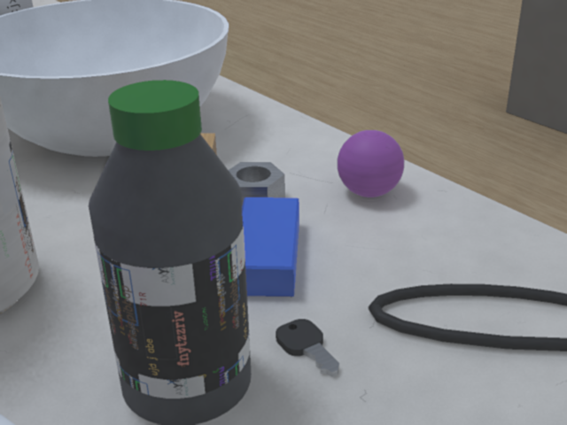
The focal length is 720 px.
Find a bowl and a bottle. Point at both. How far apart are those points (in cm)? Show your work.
Bowl: at (97, 50), depth: about 56.9 cm
Bottle: at (171, 258), depth: about 24.2 cm
Offset in the image plane: about 18.0 cm
Depth offset = 56.9 - 24.2 = 32.7 cm
Straight-line distance = sqrt(offset in the image plane^2 + depth offset^2) = sqrt(18.0^2 + 32.7^2) = 37.3 cm
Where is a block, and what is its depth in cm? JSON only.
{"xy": [270, 245], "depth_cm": 35.8}
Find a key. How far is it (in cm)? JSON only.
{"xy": [306, 344], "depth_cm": 31.5}
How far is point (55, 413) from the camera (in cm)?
28.8
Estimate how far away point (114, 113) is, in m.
0.233
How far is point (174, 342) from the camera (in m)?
0.259
